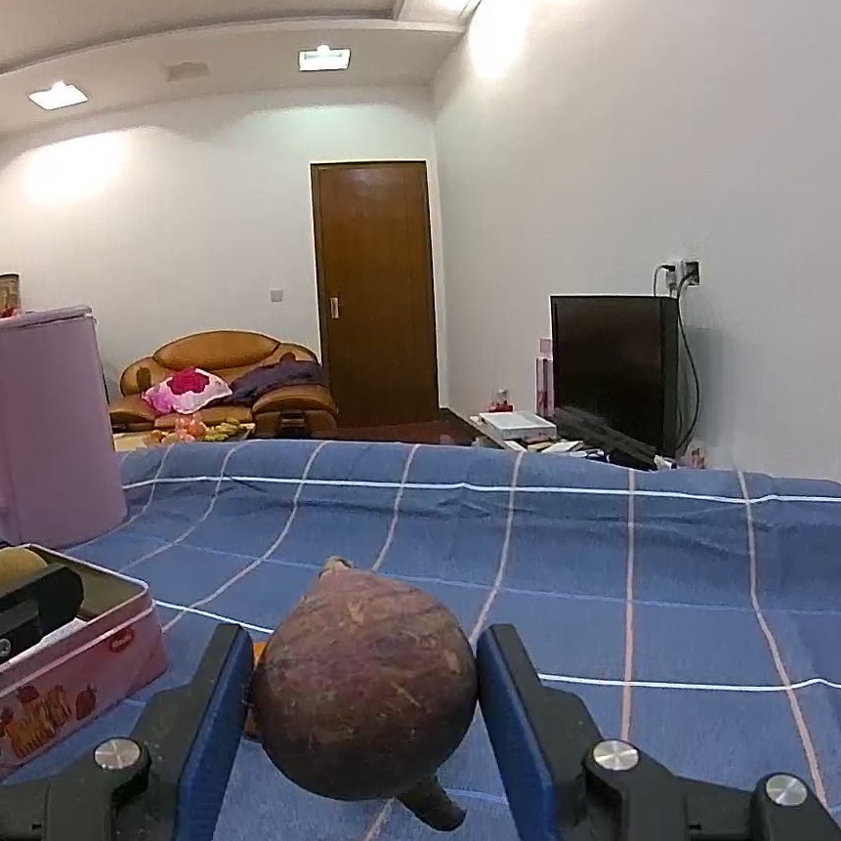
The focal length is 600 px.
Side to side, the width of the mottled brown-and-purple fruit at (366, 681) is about 4.1 cm.
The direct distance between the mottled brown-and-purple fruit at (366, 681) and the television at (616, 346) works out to 185.5 cm.
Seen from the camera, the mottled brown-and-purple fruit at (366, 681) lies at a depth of 9.9 cm.
